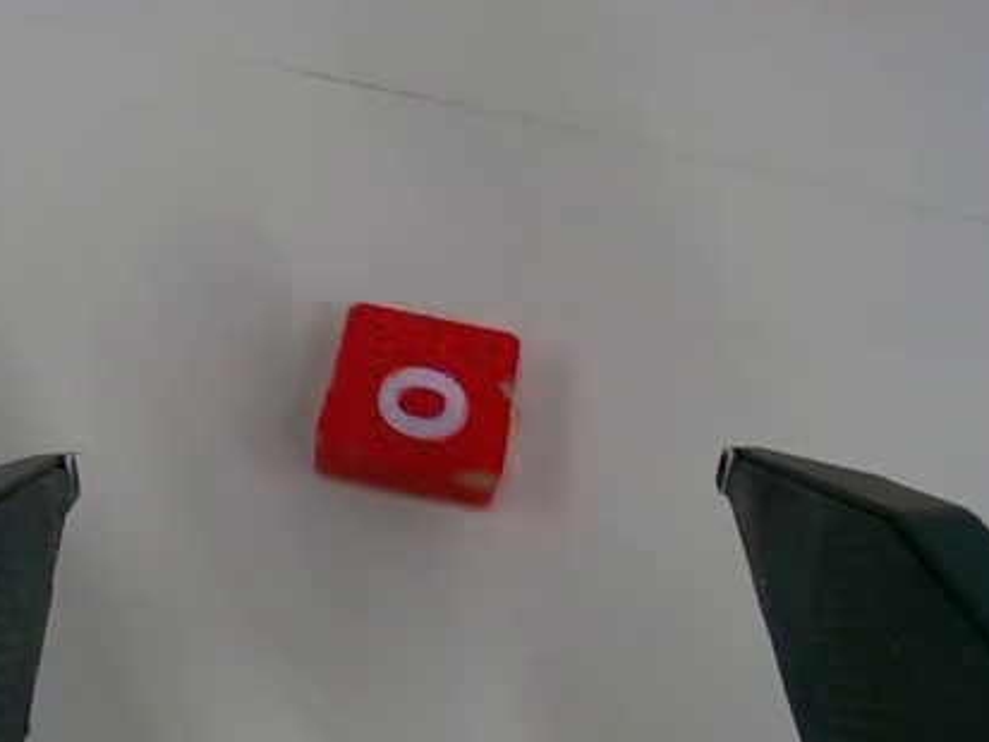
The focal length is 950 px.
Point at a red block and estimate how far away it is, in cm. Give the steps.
Location: (413, 422)
Edges: (330, 387), (511, 423)
Span in pixels = sqrt((511 - 330)^2 + (423 - 387)^2) = 185 px
Real span ≈ 3.3 cm
Distance from the camera = focal length * real span / span in pixels = 950 * 3.3 / 185 = 16.9 cm
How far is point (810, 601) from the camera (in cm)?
8.5
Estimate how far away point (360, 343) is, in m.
0.176
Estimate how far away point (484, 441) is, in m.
0.167
